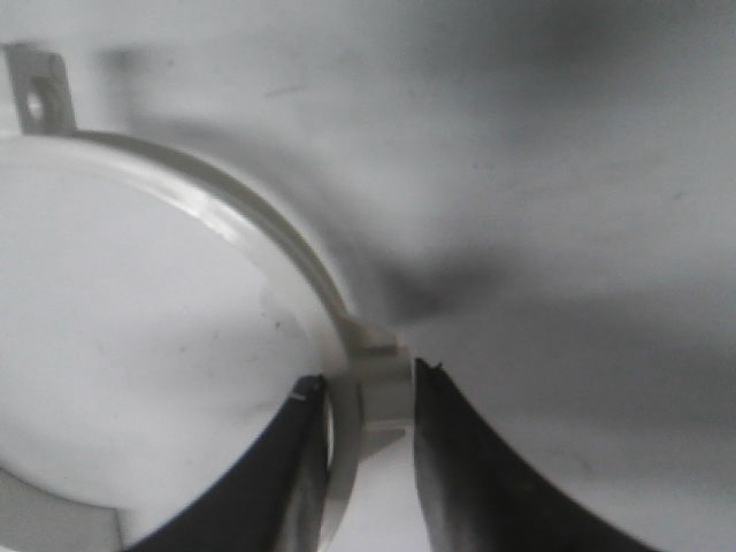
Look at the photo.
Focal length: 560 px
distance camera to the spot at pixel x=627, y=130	126 millimetres.
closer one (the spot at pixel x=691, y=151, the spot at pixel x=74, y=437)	The spot at pixel x=691, y=151.
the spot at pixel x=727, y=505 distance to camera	149 millimetres.
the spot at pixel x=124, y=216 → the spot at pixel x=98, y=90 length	31 millimetres.
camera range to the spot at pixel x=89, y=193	144 millimetres.
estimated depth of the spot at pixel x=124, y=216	144 millimetres.
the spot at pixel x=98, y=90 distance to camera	136 millimetres.
